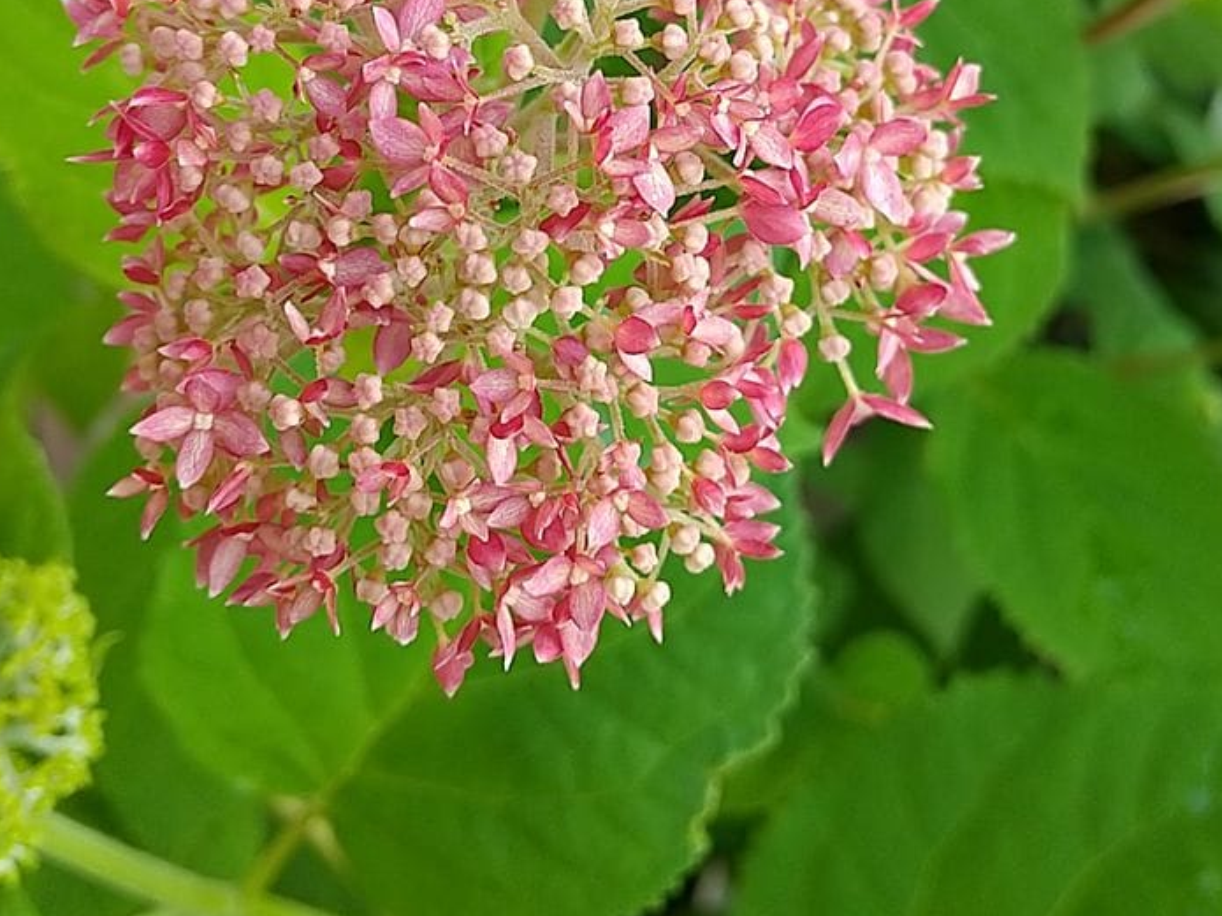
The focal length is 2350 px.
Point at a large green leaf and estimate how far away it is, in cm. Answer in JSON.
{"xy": [572, 772], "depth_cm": 26.8}
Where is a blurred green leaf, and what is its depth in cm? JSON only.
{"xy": [21, 57], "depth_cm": 25.5}
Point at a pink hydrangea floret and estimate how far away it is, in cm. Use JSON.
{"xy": [507, 190], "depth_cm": 20.5}
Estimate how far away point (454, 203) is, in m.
0.202
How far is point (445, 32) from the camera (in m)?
0.206
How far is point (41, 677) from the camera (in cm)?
23.7
